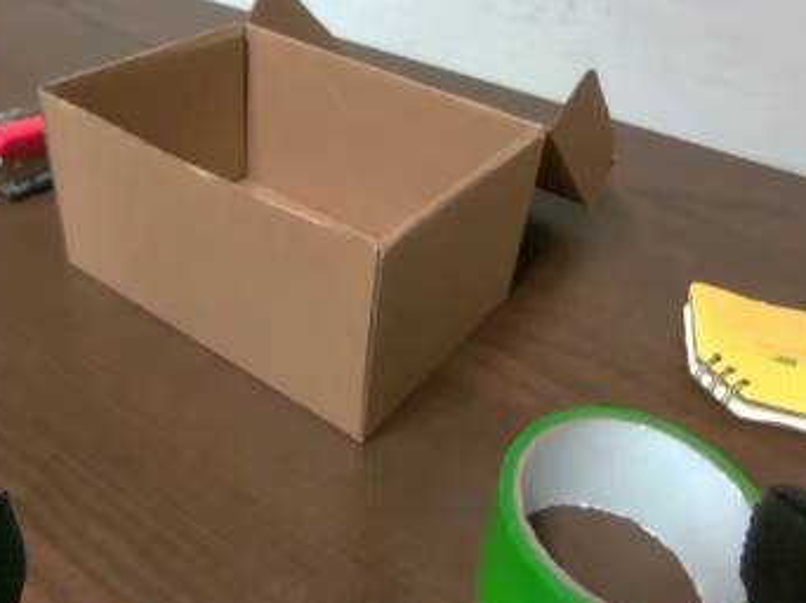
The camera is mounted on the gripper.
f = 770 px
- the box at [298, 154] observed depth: 44.8cm
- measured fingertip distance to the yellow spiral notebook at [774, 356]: 32.0cm
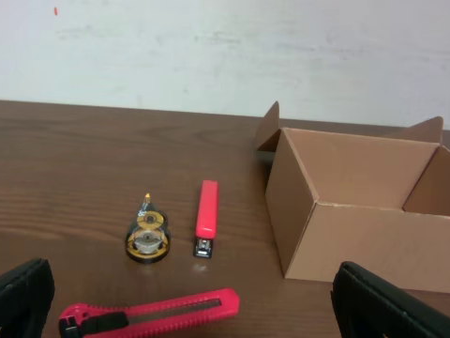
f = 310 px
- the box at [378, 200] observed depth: 39.9cm
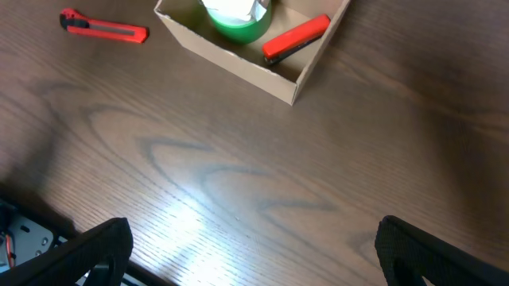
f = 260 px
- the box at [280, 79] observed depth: 27.6cm
